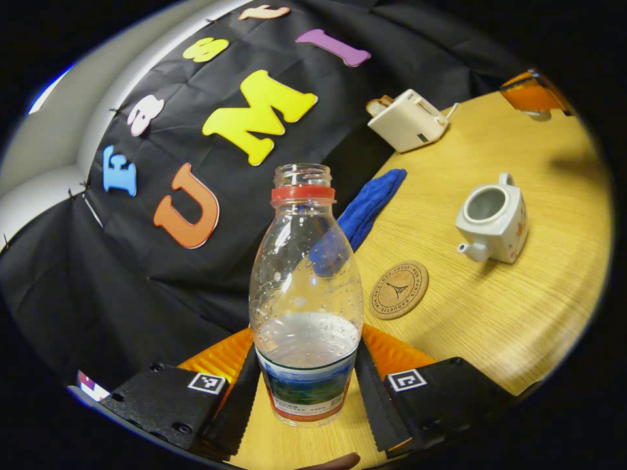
Query: What depth would a depth sensor at the camera report for the surface at (370, 339)?
A. 17.3cm B. 50.5cm C. 29.6cm D. 10.2cm
Result: D.
Query: How far away does the surface at (453, 187) sit from the point where this was shot?
A. 29.9cm B. 87.8cm C. 51.2cm
Result: A.
Query: Estimate depth: the surface at (201, 191).
A. 64.4cm B. 108.5cm
Result: A.
